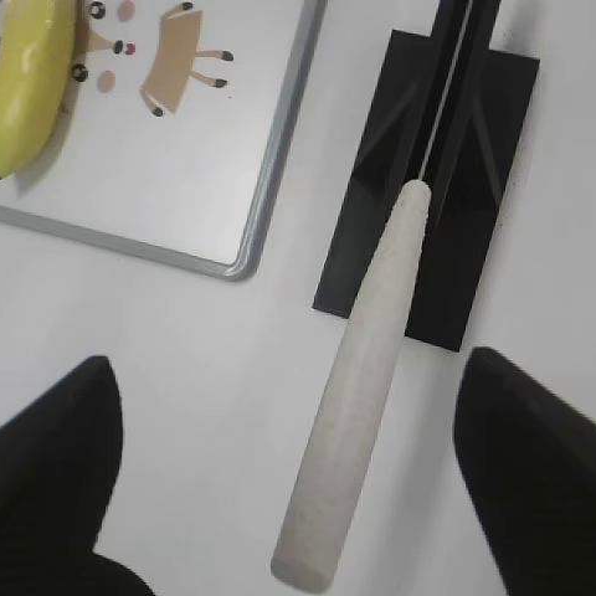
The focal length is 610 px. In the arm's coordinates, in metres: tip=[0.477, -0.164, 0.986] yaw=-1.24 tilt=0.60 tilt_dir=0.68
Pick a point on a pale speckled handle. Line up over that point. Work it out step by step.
Pale speckled handle: at (337, 458)
Going straight down, the gripper lands at: (330, 387)
Error right in the picture ≈ 0.002 m
Error up in the picture ≈ -0.020 m
Picture right, in the arm's axes = (cos(yaw), sin(yaw)) = (cos(-1.24), sin(-1.24)) = (0.325, -0.946)
Picture up, in the arm's axes = (-sin(yaw), cos(yaw)) = (0.946, 0.325)
Move = error right * picture right + error up * picture up = 0.002 * (0.325, -0.946) + (-0.020) * (0.946, 0.325) = (-0.018, -0.008) m
Target = tip + move = (0.477, -0.164) + (-0.018, -0.008) = (0.459, -0.172) m
Distance to move = sqrt((-0.018)^2 + (-0.008)^2) = 0.01970 m
Already lined up (within 0.02 m)? 0.01970 < 0.02, so yes
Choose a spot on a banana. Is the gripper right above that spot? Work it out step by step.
Banana: at (25, 92)
Going straight down, the gripper lands at: (330, 387)
Error right in the picture ≈ -0.173 m
Error up in the picture ≈ 0.147 m
Picture right, in the arm's axes = (cos(yaw), sin(yaw)) = (cos(-1.24), sin(-1.24)) = (0.325, -0.946)
Picture up, in the arm's axes = (-sin(yaw), cos(yaw)) = (0.946, 0.325)
Move = error right * picture right + error up * picture up = -0.173 * (0.325, -0.946) + 0.147 * (0.946, 0.325) = (0.083, 0.211) m
Target = tip + move = (0.477, -0.164) + (0.083, 0.211) = (0.560, 0.047) m
Distance to move = sqrt(0.083^2 + 0.211^2) = 0.227 m
Lined up (within 0.02 m)? 0.227 >= 0.02, so no
